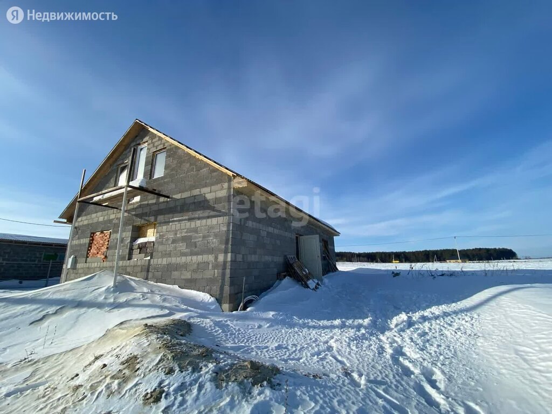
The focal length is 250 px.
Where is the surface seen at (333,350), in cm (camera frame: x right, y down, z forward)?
(101, 251, 430)

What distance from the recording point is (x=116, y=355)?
3180 millimetres

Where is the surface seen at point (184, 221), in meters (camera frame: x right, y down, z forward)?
(-3.04, 0.49, 8.15)

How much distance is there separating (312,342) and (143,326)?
9.94ft

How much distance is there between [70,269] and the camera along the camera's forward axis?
11008 millimetres

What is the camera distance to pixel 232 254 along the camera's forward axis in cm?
711

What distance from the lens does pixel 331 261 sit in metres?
15.2

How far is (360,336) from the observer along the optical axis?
5102 mm

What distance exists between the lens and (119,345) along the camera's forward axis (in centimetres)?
355

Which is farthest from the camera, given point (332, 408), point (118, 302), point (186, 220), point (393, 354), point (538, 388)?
point (186, 220)

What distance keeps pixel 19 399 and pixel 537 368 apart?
6.47 metres

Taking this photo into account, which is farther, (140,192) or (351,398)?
(140,192)

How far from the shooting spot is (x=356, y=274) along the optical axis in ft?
41.3

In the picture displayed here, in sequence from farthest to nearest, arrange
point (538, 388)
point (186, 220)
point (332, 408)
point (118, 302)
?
point (186, 220)
point (118, 302)
point (538, 388)
point (332, 408)

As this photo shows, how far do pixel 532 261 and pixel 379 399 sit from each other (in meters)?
29.9

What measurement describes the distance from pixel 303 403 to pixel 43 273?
20080 mm

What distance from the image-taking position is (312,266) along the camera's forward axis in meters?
11.0

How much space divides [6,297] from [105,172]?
717cm

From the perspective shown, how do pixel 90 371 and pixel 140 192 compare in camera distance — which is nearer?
pixel 90 371

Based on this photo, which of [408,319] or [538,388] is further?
[408,319]

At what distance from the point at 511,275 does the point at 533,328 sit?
24.8ft

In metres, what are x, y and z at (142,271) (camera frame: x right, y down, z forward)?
(-4.64, 2.26, 8.56)

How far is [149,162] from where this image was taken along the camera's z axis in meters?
10.0
